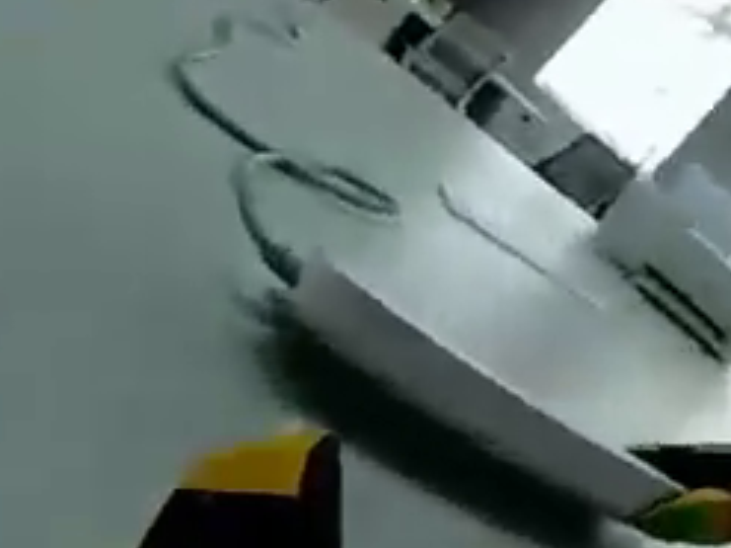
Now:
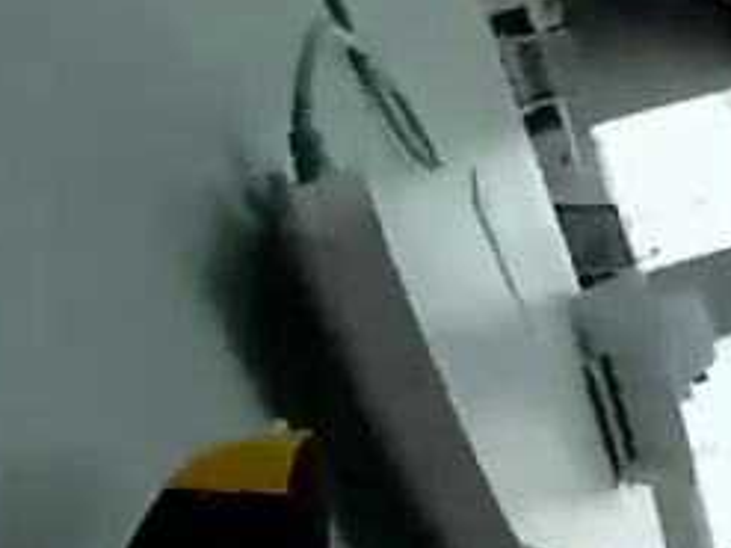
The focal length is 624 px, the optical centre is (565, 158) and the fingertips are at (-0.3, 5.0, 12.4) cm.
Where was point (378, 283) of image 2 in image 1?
[389, 331]
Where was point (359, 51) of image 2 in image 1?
[285, 161]
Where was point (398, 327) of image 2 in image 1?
[425, 353]
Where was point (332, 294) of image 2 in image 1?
[360, 353]
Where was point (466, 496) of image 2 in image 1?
[547, 440]
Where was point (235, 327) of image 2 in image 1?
[306, 405]
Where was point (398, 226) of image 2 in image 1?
[386, 278]
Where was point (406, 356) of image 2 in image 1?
[445, 370]
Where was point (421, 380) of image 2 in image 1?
[467, 381]
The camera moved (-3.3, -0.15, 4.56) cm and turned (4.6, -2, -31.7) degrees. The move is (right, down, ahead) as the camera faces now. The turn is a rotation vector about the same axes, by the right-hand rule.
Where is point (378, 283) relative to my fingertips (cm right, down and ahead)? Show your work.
Match in image 1: (389, 331)
Lens distortion: too large to triangulate
Depth: about 17.4 cm
Right of the camera: about -5.5 cm
Down from the camera: about 3.6 cm
From the fingertips = (right, down, depth) - fingertips = (-5.5, 3.6, 17.4) - (-0.3, 5.0, 12.4) = (-5.2, -1.4, 5.0) cm
If I closed now, would that point be between the fingertips? no
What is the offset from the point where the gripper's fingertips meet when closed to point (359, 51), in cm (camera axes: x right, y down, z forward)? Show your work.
Match in image 1: (285, 161)
Lens distortion: too large to triangulate
Depth: about 32.7 cm
Right of the camera: about -11.3 cm
Down from the camera: about -5.9 cm
From the fingertips = (right, down, depth) - fingertips = (-11.3, -5.9, 32.7) - (-0.3, 5.0, 12.4) = (-11.0, -10.9, 20.3) cm
If I closed now, would that point be between the fingertips? no
